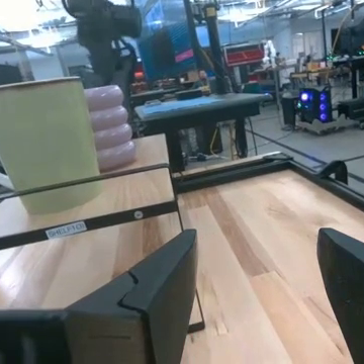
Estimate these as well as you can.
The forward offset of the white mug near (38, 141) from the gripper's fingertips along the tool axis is 19 centimeters.
